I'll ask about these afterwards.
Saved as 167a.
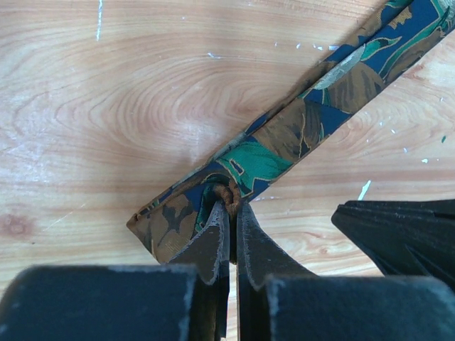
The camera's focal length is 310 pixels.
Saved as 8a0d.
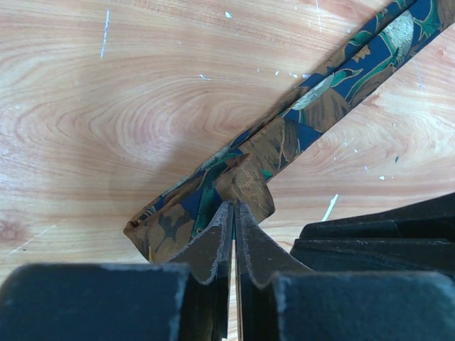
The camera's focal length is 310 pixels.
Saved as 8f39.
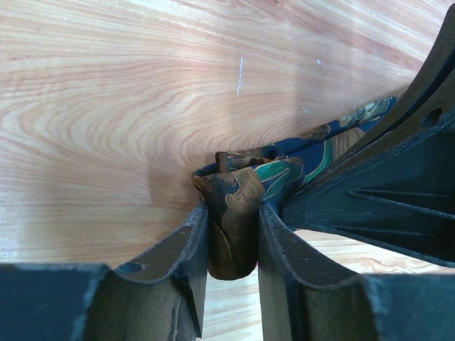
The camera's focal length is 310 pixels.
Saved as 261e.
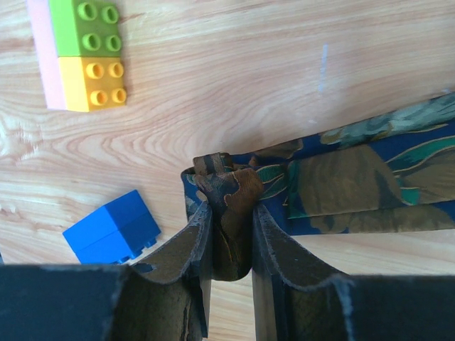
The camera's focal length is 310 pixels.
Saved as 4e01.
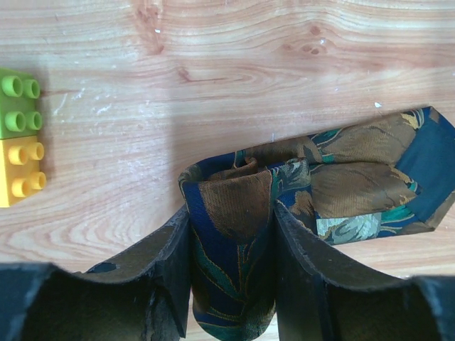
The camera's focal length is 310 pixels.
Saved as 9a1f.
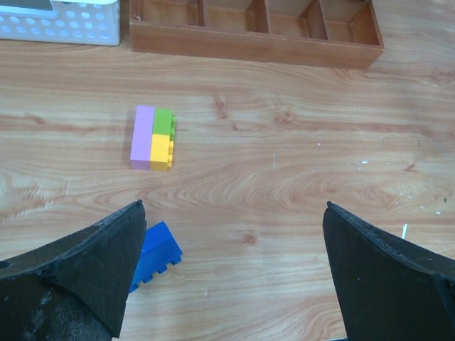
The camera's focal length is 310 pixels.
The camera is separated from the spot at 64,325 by 0.079 meters.
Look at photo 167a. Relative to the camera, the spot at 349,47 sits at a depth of 0.183 meters.
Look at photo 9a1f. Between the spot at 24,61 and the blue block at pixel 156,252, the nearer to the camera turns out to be the blue block at pixel 156,252.
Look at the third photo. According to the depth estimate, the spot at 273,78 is 0.198 meters from the camera.
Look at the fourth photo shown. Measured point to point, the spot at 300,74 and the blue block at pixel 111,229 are 0.156 meters apart.
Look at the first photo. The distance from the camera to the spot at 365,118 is 0.208 meters.
